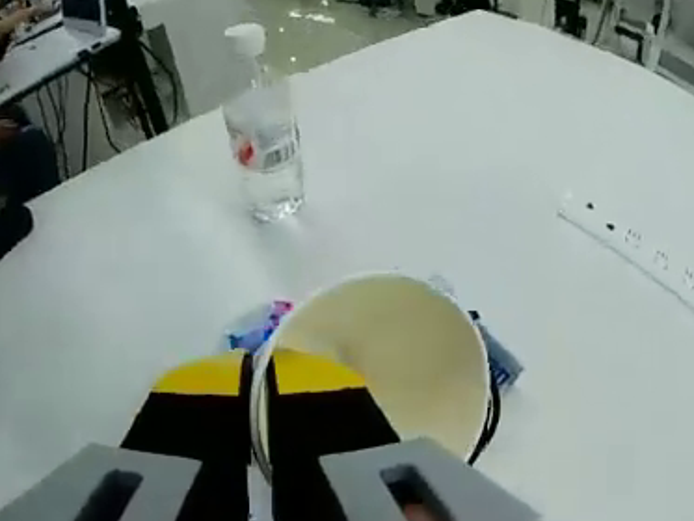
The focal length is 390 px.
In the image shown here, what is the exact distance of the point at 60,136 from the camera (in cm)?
138.0

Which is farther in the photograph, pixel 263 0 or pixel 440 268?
pixel 263 0

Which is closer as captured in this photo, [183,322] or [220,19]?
[183,322]

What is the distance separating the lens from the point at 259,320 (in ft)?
0.830

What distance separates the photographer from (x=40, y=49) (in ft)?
1.550

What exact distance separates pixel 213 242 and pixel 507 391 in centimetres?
28.0

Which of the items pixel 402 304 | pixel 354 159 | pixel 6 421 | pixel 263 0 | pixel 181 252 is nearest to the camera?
pixel 402 304

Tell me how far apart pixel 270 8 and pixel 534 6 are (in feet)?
9.569

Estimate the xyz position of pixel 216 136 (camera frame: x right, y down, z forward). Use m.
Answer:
(-0.168, -0.160, 0.473)

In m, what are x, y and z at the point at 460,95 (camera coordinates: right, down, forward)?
(0.174, -0.226, 0.518)

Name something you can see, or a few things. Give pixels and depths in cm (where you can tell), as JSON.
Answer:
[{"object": "paper cup", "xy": [389, 360]}, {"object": "white tabletop", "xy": [436, 173], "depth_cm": 40.4}]

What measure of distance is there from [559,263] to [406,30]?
308.9 cm

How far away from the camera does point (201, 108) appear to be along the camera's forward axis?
1.842m

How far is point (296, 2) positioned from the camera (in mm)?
3661

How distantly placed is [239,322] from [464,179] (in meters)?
0.264

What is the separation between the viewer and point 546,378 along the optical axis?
0.253 meters

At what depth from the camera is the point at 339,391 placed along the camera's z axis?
0.090 meters

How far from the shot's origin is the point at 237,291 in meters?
0.312
